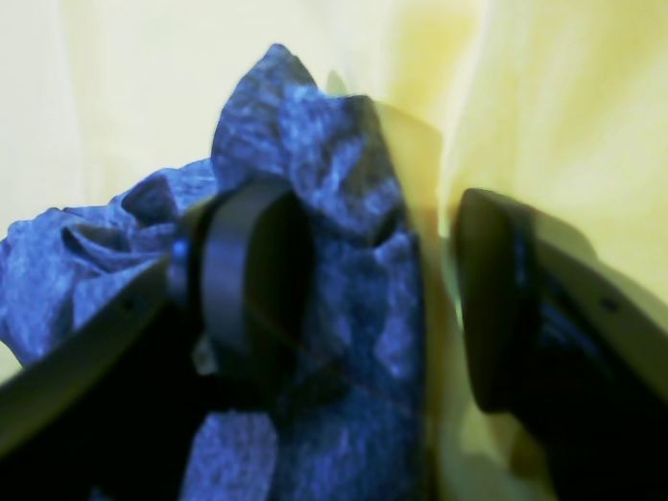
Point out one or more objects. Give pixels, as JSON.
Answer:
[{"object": "T-shirt", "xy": [333, 200]}]

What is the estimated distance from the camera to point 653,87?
8.7 centimetres

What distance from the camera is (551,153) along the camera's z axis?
0.100 meters

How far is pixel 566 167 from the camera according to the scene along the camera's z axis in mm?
98

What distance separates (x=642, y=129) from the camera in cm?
8.9

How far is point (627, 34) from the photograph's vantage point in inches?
3.45

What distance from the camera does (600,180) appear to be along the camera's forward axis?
3.74 inches
